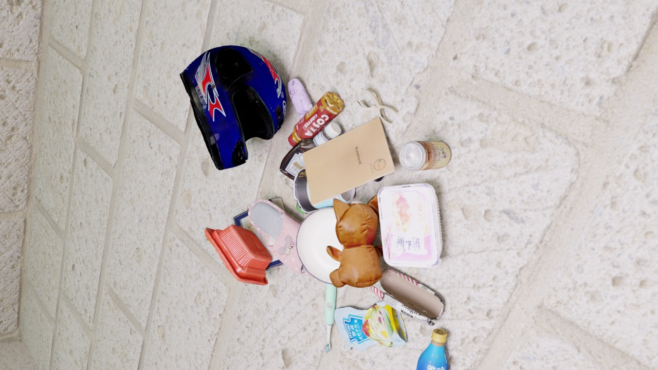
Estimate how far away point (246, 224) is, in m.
1.308
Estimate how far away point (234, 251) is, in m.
1.218
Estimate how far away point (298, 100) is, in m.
1.188
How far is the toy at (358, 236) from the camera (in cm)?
104.2
